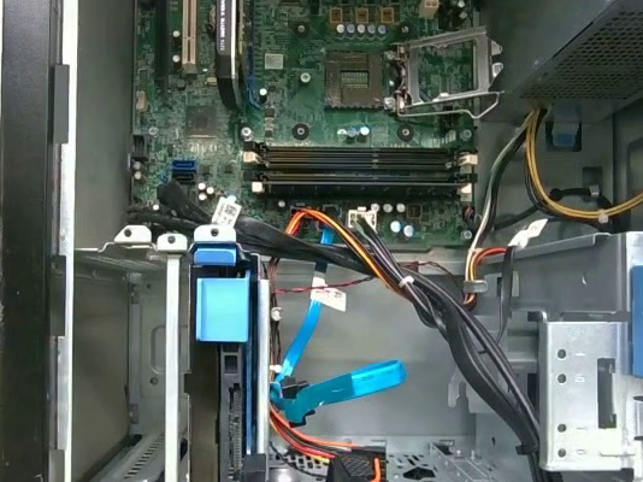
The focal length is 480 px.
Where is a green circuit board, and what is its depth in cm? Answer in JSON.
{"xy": [296, 36], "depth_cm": 34.2}
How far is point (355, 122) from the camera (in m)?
0.340
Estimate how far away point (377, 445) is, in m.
0.347
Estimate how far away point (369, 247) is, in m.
0.292
